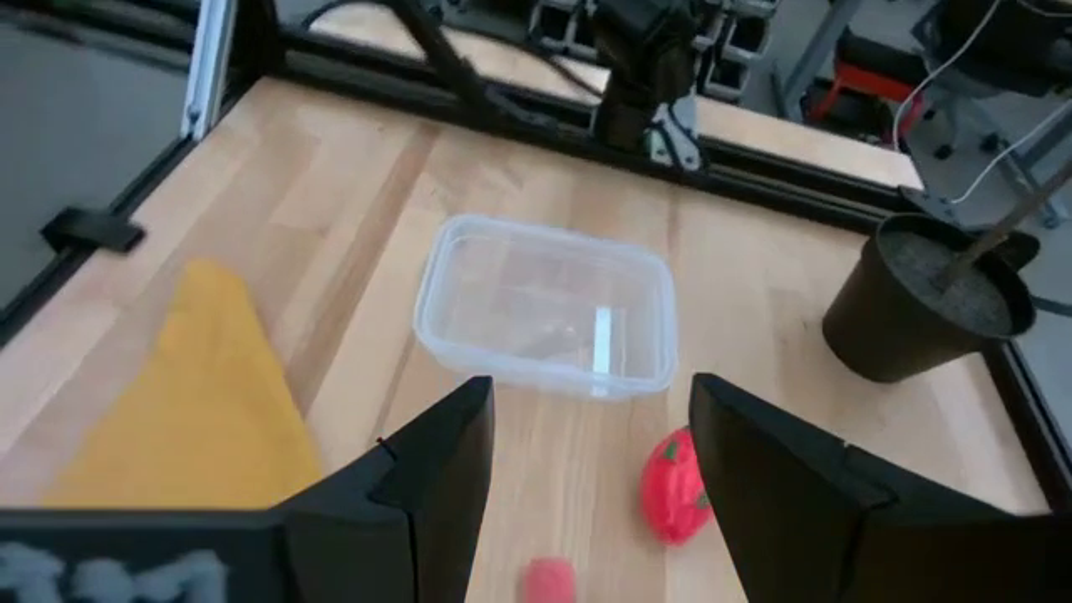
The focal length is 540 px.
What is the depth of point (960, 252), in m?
0.43
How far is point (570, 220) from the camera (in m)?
0.49
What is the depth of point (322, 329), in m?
0.37
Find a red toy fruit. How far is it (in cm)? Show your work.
Location: (675, 503)
Edge pixels: (658, 445), (686, 540)
Span in pixels = sqrt((686 - 658)**2 + (540 - 445)**2) = 99 px
Real span ~ 5.5 cm
Depth = focal length * real span / span in pixels = 540 * 5.5 / 99 = 30.0 cm
